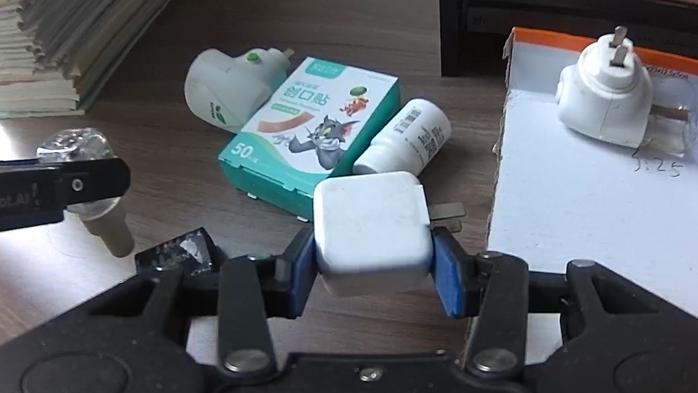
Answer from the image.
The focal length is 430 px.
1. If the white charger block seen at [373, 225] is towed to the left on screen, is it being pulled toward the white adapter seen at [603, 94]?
no
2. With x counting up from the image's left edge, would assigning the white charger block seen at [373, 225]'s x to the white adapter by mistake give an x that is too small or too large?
too small
